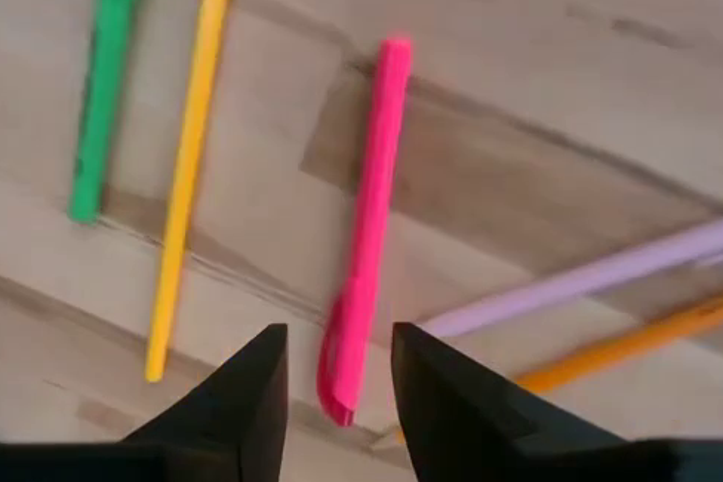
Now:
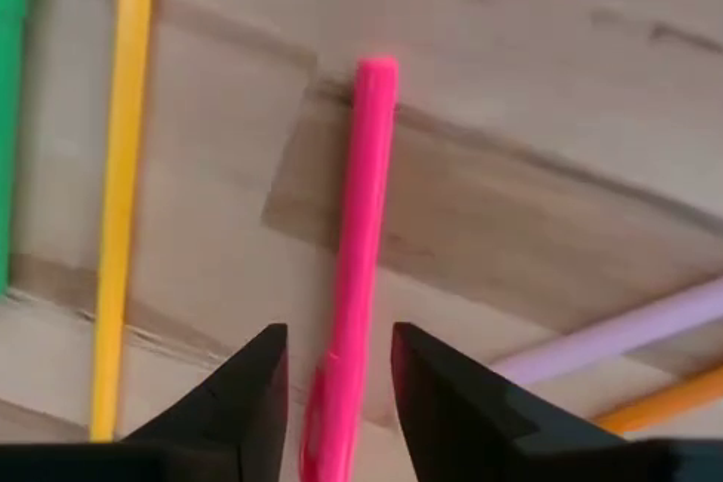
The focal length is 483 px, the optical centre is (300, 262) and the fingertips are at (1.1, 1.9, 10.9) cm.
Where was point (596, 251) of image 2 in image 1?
[570, 204]
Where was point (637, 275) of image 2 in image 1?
[605, 227]
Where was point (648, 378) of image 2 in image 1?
[612, 321]
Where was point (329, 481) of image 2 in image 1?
[342, 395]
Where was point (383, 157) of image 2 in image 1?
[396, 123]
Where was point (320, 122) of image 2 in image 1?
[349, 89]
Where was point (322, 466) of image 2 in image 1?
[337, 383]
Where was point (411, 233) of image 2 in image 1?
[418, 183]
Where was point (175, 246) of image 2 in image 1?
[230, 186]
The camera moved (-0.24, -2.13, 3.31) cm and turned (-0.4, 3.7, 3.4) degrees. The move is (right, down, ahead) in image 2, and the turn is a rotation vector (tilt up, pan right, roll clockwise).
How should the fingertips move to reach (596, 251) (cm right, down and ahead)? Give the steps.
Match in image 1: (570, 204)
Lens distortion: small
Without the rotation = (570, 204) rotated by (0.4, -3.7, -3.4) degrees = (527, 188)
Disparity in x = 527 - 596 = -69 px
Pixels from centre = 527 - 300 = 227 px
Depth = (focal length * move right - pixels from centre * move ahead) / disparity = (483 * (-0.24) - 227 * 3.31) / (-69) = (-115.92 - 751.37) / (-69) = -867.29 / (-69) = 12.6 cm
Right of the camera = (x - centre x) * depth / focal length = (596 - 300) * 12.6 / 483 = 7.7 cm
Down from the camera = (y - centre y) * depth / focal length = (251 - 262) * 12.6 / 483 = -0.3 cm
From the fingertips = (right, down, depth) - fingertips = (7.7, -0.3, 12.6) - (1.1, 1.9, 10.9) = (6.6, -2.2, 1.7) cm
Would the fingertips close on that exact spot? no
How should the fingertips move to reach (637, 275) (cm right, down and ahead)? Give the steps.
Match in image 1: (605, 227)
Lens distortion: small
Without the rotation = (605, 227) rotated by (0.4, -3.7, -3.4) degrees = (561, 208)
Disparity in x = 561 - 637 = -76 px
Pixels from centre = 561 - 300 = 261 px
Depth = (focal length * move right - pixels from centre * move ahead) / disparity = (483 * (-0.24) - 261 * 3.31) / (-76) = (-115.92 - 863.91) / (-76) = -979.83 / (-76) = 12.9 cm
Right of the camera = (x - centre x) * depth / focal length = (637 - 300) * 12.9 / 483 = 9.0 cm
Down from the camera = (y - centre y) * depth / focal length = (275 - 262) * 12.9 / 483 = 0.3 cm
From the fingertips = (right, down, depth) - fingertips = (9.0, 0.3, 12.9) - (1.1, 1.9, 10.9) = (7.9, -1.6, 2.0) cm
Would the fingertips close on that exact spot? no
